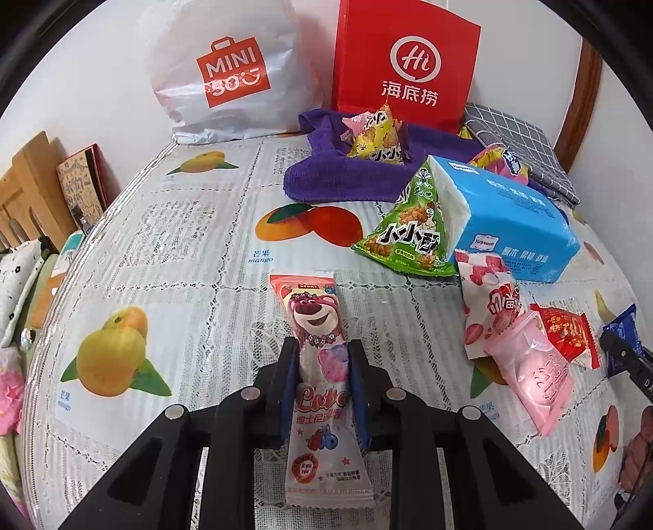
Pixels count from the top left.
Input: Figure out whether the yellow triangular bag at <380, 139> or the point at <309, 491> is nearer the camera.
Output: the point at <309, 491>
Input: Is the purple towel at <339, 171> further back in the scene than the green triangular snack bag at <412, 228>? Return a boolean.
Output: true
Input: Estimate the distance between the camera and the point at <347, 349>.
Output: about 10.7 centimetres
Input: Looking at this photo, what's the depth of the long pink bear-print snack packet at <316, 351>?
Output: about 10.6 centimetres
